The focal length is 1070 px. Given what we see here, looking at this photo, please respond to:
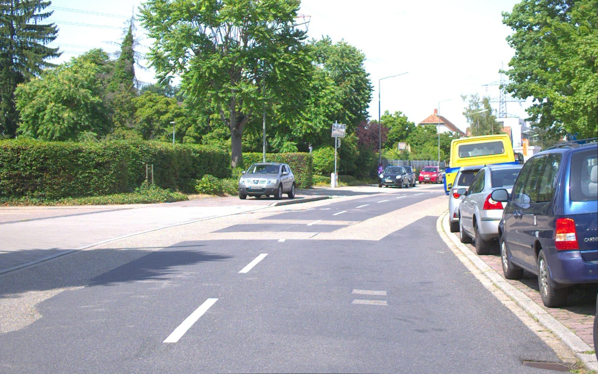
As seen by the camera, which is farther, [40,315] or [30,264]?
[30,264]

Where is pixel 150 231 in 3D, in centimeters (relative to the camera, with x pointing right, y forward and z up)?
(-318, 2317, -104)

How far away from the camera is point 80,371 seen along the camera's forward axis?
763cm

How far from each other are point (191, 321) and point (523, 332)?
3077 millimetres

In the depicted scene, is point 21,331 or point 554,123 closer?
point 21,331

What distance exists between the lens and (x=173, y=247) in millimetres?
18314

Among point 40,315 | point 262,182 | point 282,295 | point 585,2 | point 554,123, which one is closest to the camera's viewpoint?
point 40,315

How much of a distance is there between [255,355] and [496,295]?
193 inches

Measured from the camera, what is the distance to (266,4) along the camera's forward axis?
52651mm

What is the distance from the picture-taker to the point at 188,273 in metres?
14.1

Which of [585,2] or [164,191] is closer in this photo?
[164,191]

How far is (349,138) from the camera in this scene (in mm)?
79840

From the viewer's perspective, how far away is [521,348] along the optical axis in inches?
356

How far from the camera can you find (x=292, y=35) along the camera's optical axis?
5680 centimetres

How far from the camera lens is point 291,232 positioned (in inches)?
893

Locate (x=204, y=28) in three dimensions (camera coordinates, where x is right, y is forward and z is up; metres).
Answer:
(-4.58, 52.71, 7.60)

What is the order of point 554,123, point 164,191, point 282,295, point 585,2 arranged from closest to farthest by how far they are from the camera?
point 282,295 < point 164,191 < point 585,2 < point 554,123

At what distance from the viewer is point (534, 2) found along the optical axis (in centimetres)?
5190

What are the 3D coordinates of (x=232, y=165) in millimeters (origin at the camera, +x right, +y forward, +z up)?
(-3344, 55178, 940)

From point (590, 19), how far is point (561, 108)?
12.4ft

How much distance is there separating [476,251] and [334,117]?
5628cm

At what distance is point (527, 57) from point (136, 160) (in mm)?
21303

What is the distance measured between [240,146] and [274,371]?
5887 centimetres
